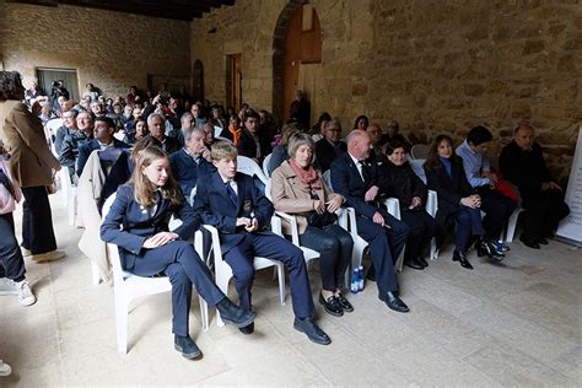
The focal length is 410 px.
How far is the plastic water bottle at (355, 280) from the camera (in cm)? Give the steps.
Edges: (354, 268), (355, 293)
Actual size: about 16.9 cm
Apparent size = sqrt((355 - 354)^2 + (293 - 268)^2) = 25 px
Depth = focal length * actual size / apparent size = 410 * 16.9 / 25 = 277.2 cm
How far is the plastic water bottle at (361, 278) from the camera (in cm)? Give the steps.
Edges: (360, 266), (361, 290)
Actual size: about 16.9 cm
Apparent size = sqrt((361 - 360)^2 + (290 - 266)^2) = 24 px
Depth = focal length * actual size / apparent size = 410 * 16.9 / 24 = 288.7 cm
